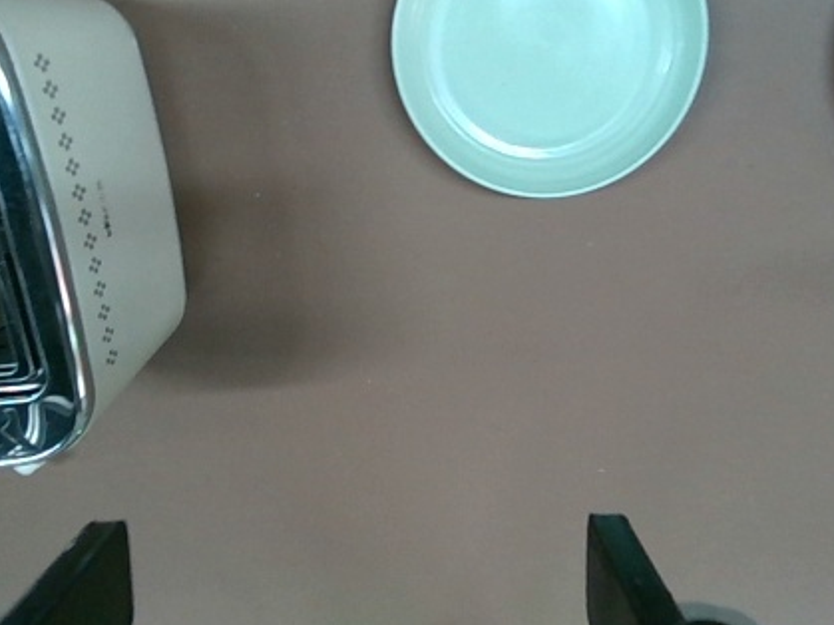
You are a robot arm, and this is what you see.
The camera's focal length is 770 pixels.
how far ahead of the gripper tips is the mint-green plate at [550, 20] along its axis
In metres, please.
The gripper's remaining advance to be level with the mint-green plate at [550, 20] is 0.351 m.
What left-right shift would put the TCP in line with the mint-green plate at [550, 20]? In metres, please.
In the left-right direction, the mint-green plate at [550, 20] is displaced from the claw by 0.099 m right.
